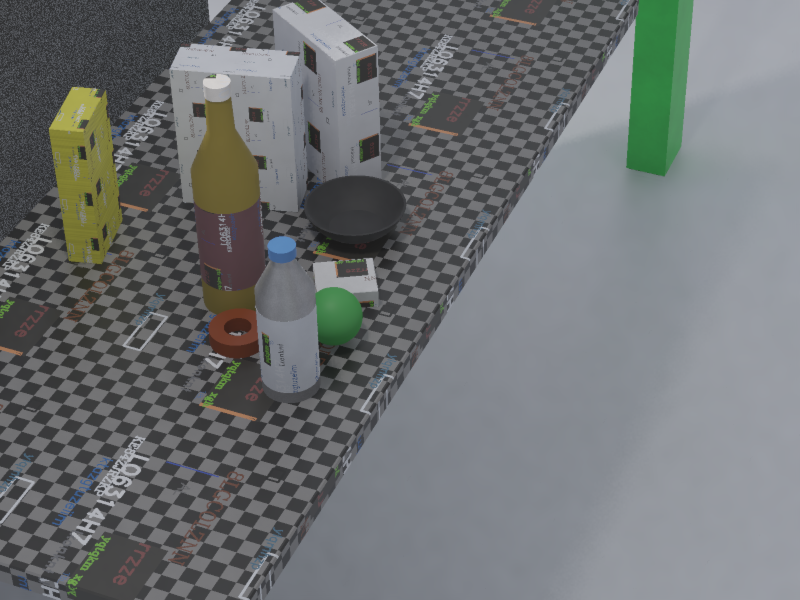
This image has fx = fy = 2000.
| the ball near (337, 315) z-depth | 225cm. |
| the spot at pixel (176, 171) / the spot at pixel (213, 349) distance | 36cm. |
| the ball near (337, 315) to the bottle near (226, 206) dist | 17cm. |
| distance from camera to the bottle near (226, 206) | 224cm. |
| distance from the spot at pixel (368, 343) to the box near (255, 111) | 33cm. |
| camera range to the box near (255, 111) | 241cm. |
| camera-to-spot at pixel (368, 343) distance | 230cm. |
